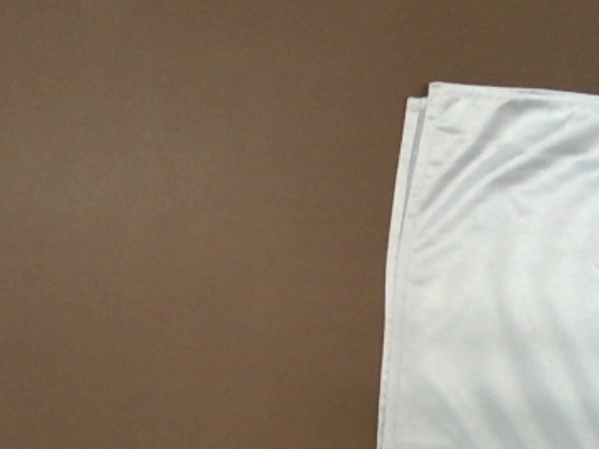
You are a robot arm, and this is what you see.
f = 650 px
camera to pixel (x=149, y=77) distance pls
Report lengths in cm.
About 62.1 centimeters.

distance camera pixel (x=421, y=22)
Report lengths in cm.
About 61.8 centimeters.

Could you tell me how far apart pixel (x=55, y=152) and pixel (x=372, y=187) really are, in cm?
About 30.6 centimeters.

i need the depth for pixel (x=372, y=187)
Report lengths in cm.
About 61.4 centimeters.

Work out how far pixel (x=189, y=448) is from the camera's viewpoint. Report lengths in cm.
About 60.9 centimeters.

What's the distance to pixel (x=55, y=152) from the camera position, in cm?
About 62.1 centimeters.

